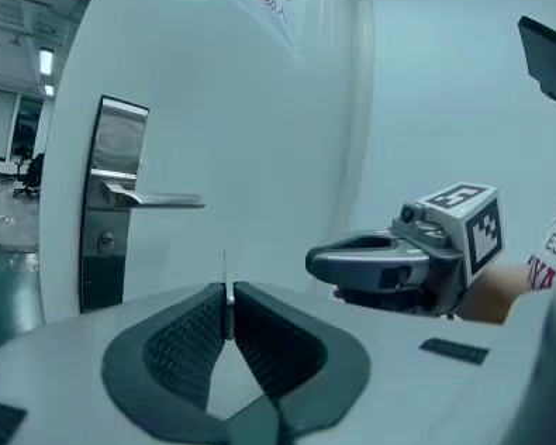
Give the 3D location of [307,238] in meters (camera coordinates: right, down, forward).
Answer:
(0.101, 0.056, 0.747)

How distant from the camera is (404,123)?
0.74 m

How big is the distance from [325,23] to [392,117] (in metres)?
0.43

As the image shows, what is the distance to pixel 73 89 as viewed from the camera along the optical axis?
0.15 m

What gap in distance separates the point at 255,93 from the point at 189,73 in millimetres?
161

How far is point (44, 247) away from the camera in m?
0.18

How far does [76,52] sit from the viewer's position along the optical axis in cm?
13.5

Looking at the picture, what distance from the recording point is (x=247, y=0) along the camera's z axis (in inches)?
11.86

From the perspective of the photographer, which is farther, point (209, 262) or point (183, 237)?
point (209, 262)

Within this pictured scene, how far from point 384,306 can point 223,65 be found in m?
0.43

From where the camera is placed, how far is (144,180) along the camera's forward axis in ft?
0.90

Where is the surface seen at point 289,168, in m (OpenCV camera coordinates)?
(0.033, -0.142, 0.556)

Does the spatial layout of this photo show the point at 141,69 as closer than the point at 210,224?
Yes

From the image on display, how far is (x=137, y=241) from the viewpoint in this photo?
0.29 metres

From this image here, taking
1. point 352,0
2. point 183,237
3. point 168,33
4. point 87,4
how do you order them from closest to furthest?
point 87,4
point 168,33
point 183,237
point 352,0

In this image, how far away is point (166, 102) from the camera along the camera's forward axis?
0.851 feet

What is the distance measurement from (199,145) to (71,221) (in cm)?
23.5

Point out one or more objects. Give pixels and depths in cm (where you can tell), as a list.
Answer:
- lock plate [116, 203]
- key [227, 278]
- door [241, 147]: 40.6 cm
- keyhole [103, 240]: 24.0 cm
